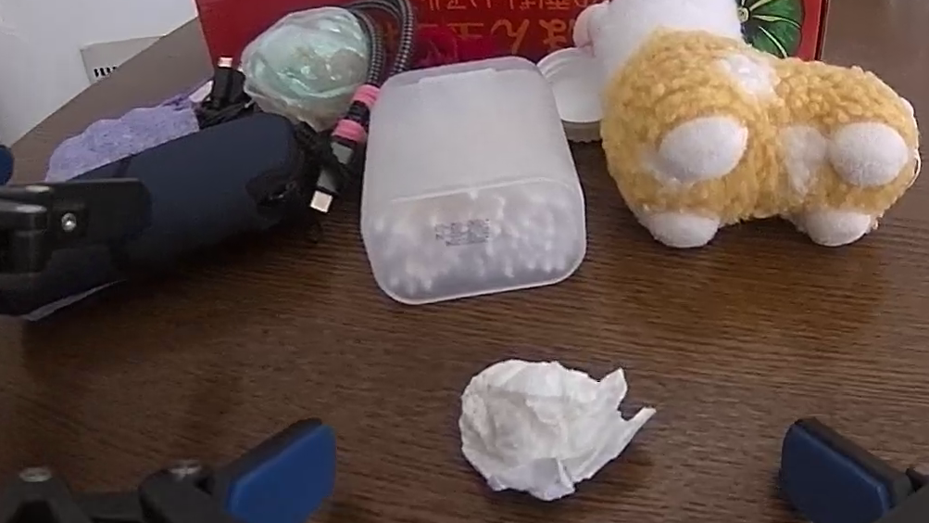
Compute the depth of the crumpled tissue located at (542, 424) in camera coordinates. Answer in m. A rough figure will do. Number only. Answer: 0.15
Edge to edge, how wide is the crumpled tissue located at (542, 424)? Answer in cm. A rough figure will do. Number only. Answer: 4
